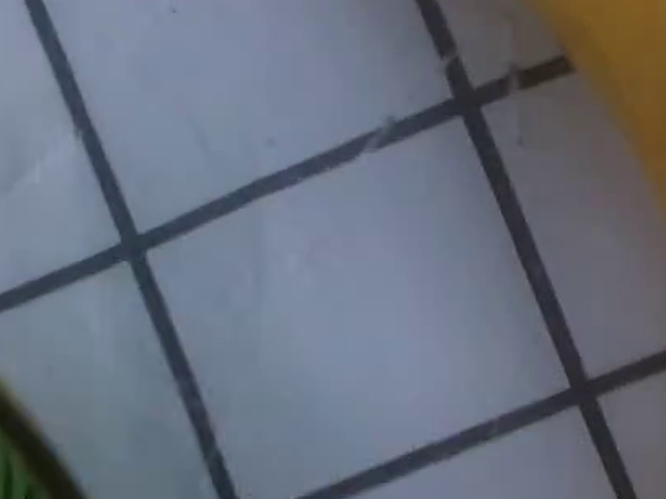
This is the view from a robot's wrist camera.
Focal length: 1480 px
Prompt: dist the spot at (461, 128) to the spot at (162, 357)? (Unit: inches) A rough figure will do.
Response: It's about 2 inches.

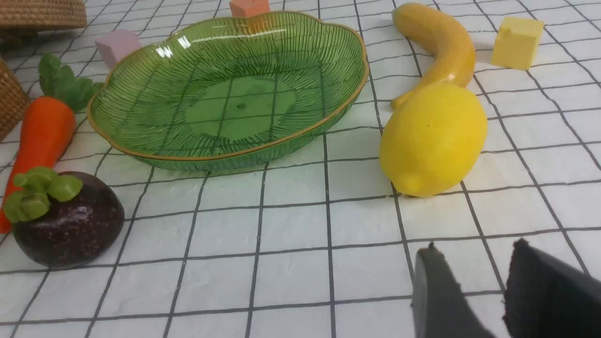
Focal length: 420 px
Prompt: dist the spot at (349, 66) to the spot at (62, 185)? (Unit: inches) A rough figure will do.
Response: It's about 10 inches.

